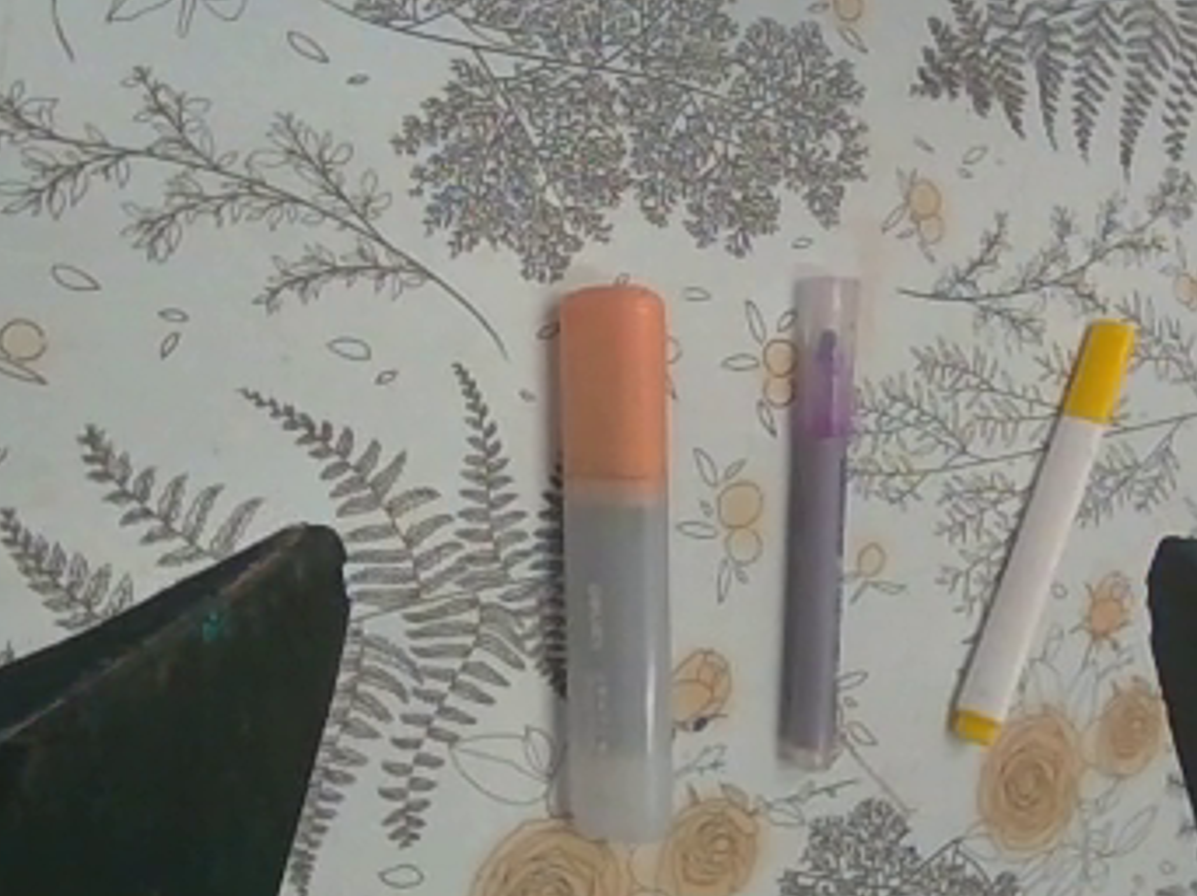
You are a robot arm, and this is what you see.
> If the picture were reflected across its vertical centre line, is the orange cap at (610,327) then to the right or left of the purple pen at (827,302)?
right
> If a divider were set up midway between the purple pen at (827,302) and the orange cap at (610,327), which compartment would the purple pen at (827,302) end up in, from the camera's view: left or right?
right
